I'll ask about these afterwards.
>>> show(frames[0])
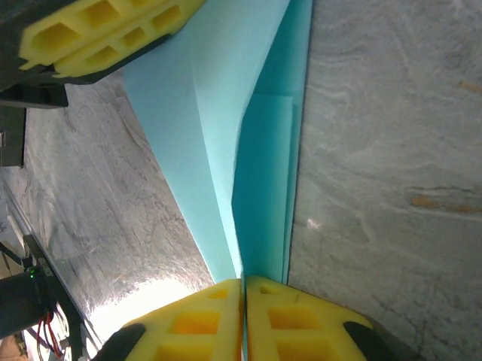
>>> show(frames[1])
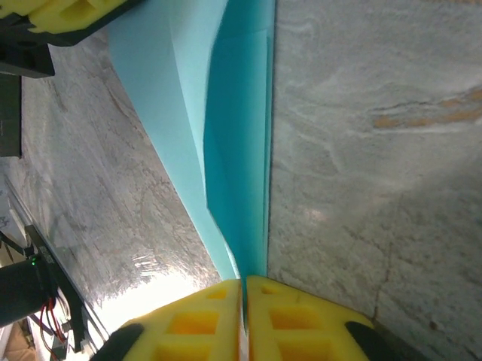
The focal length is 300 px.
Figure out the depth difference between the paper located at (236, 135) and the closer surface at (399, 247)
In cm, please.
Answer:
2.7
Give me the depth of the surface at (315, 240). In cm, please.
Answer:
7.5
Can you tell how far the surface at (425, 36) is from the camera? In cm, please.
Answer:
5.1
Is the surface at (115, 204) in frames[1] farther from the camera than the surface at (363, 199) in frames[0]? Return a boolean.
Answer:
true
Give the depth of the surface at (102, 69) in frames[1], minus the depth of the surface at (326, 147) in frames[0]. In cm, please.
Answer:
7.9
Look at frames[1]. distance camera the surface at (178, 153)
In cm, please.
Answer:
11.3
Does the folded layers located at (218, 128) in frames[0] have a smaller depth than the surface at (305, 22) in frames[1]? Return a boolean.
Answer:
false
